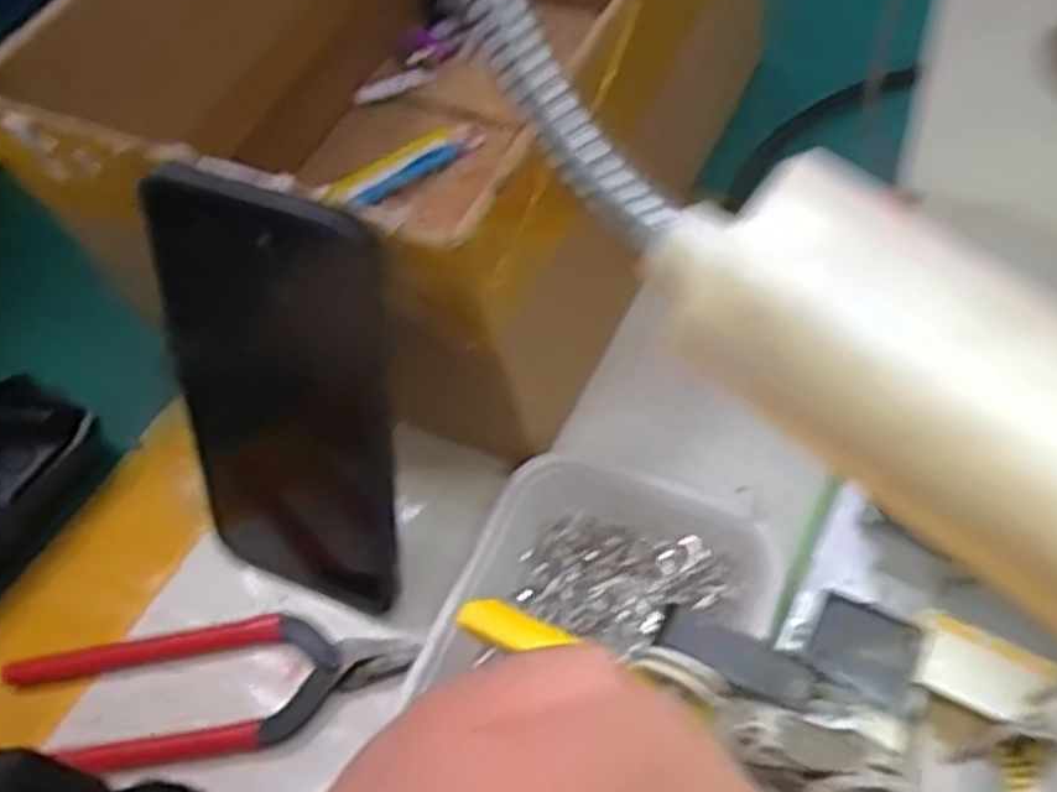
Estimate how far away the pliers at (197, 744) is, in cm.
33.7
